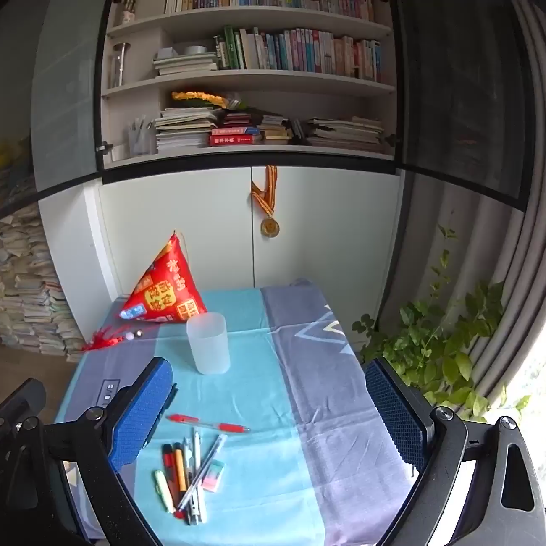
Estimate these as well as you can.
Moving straight from the camera at a steady speed, which of the cup or the eraser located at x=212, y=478 would be reached sooner?
Answer: the eraser
To touch the eraser, would the camera have to travel farther than the cup is from it?
Answer: no
